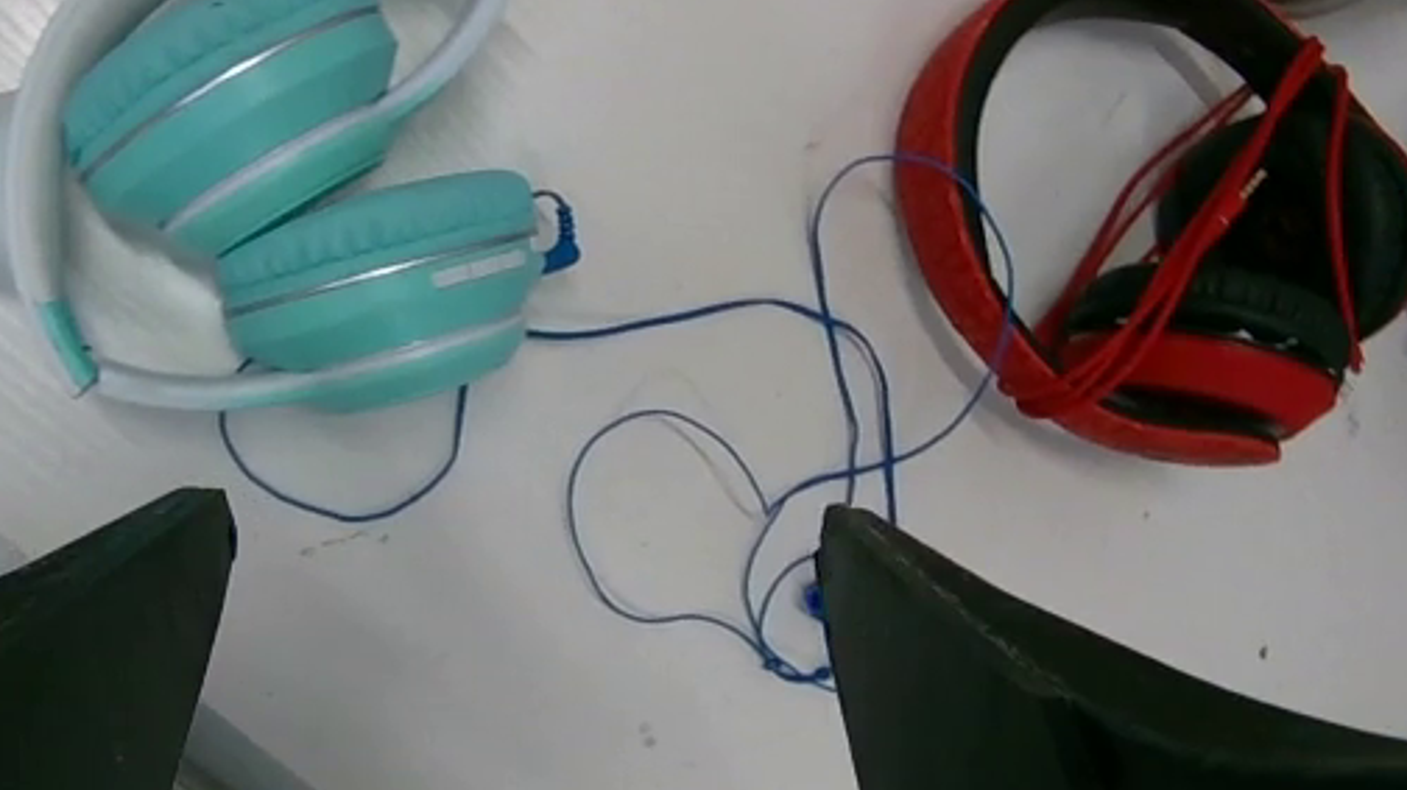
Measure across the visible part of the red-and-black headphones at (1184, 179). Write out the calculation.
Real size ≈ 15.8 cm
Edges: (994, 359), (1321, 50)
Apparent size = sqrt((1321 - 994)^2 + (359 - 50)^2) = 450 px
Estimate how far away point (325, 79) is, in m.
0.26
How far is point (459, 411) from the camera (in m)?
0.35
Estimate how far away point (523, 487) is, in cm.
36.1
